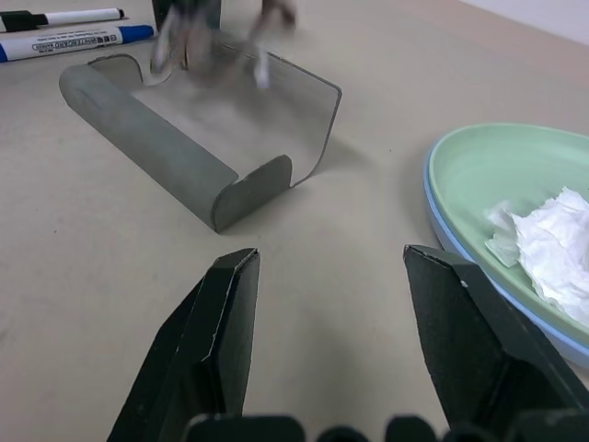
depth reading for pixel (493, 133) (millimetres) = 245
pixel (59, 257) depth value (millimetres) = 161
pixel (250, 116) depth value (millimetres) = 247
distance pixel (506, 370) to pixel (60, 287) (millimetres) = 162
